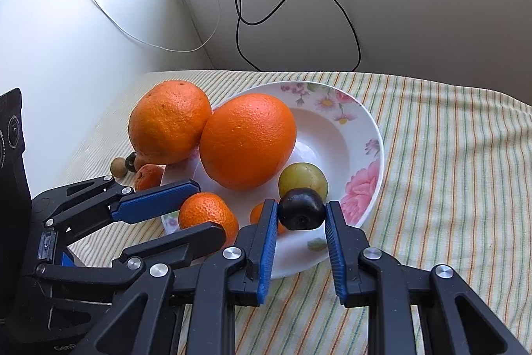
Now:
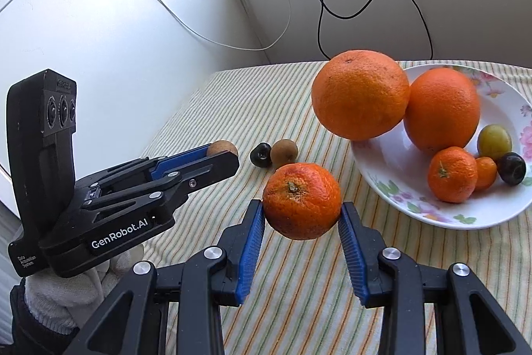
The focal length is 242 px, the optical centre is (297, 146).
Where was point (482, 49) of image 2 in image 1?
[418, 57]
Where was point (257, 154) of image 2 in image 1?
[126, 162]
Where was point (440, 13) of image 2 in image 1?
[368, 17]
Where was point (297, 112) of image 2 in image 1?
hidden
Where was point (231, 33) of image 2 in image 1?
[168, 33]
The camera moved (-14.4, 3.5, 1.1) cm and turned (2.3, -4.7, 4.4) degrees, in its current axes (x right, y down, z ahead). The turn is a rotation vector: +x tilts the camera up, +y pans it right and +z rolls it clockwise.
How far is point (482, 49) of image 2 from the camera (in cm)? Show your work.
Match in image 1: (418, 57)
Lens distortion: too large to triangulate
Depth ≈ 37.0 cm
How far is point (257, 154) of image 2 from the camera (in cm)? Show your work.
Match in image 1: (126, 162)
Lens distortion: too large to triangulate
Depth ≈ 24.1 cm
